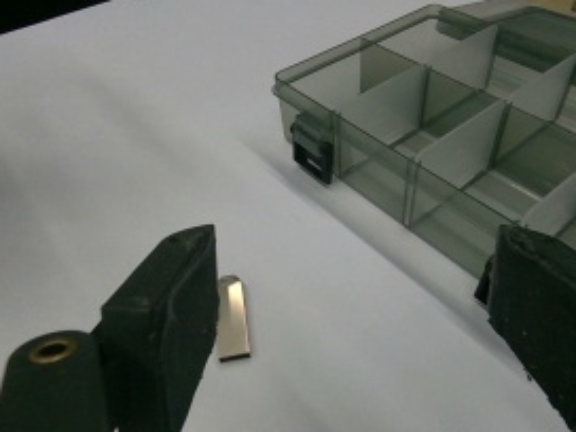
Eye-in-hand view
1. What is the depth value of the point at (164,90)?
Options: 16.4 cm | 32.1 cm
32.1 cm
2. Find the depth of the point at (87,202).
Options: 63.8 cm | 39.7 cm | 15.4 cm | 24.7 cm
24.7 cm
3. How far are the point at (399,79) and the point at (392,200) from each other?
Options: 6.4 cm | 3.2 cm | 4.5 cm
6.4 cm
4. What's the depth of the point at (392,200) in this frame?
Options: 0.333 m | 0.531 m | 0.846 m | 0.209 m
0.209 m
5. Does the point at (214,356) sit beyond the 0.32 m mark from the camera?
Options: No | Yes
No
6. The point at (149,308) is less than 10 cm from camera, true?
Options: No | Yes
Yes
